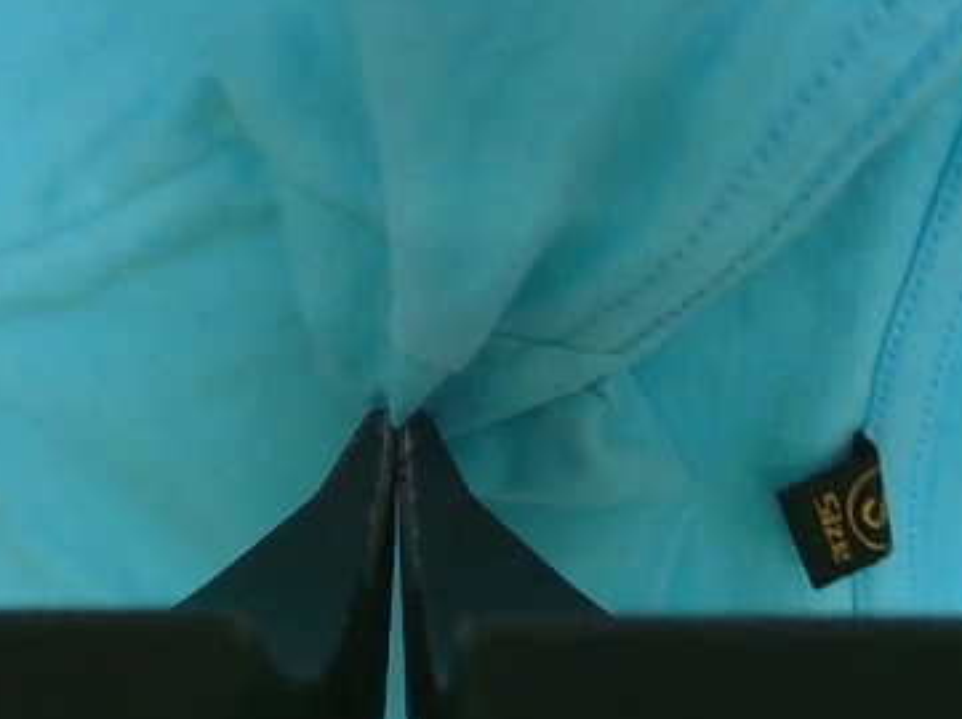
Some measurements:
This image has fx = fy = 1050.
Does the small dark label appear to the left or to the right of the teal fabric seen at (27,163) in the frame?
right

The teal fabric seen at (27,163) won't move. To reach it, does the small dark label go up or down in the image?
up

